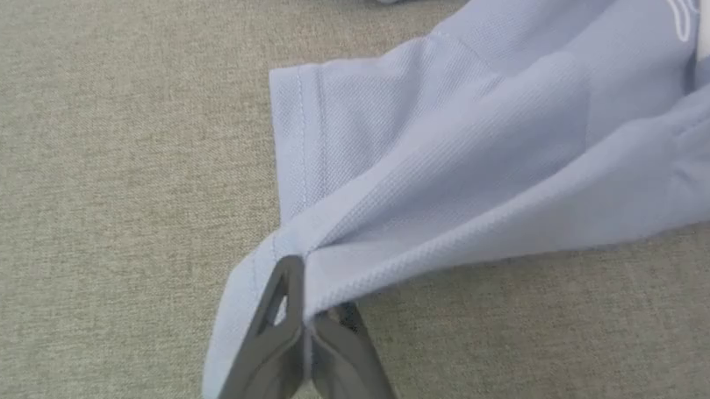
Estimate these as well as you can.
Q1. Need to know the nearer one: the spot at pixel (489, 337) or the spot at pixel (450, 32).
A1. the spot at pixel (489, 337)

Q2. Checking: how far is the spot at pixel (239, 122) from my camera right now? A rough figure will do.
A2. 0.17 meters

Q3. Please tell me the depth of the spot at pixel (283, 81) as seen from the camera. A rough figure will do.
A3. 0.17 meters

